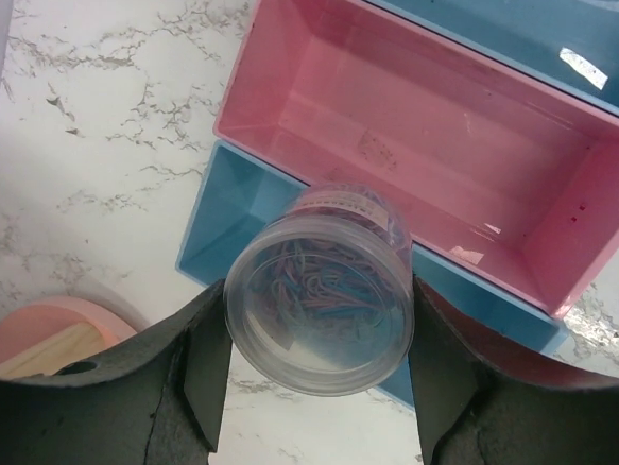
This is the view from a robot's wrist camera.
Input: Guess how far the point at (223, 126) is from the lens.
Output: It's roughly 19.1 centimeters from the lens.
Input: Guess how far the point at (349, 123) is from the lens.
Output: It's roughly 23.7 centimeters from the lens.
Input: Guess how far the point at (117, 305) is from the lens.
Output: It's roughly 33.1 centimeters from the lens.
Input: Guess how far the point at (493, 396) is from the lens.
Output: It's roughly 6.8 centimeters from the lens.
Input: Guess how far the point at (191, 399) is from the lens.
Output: It's roughly 9.5 centimeters from the lens.
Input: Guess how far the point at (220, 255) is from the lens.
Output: It's roughly 24.0 centimeters from the lens.
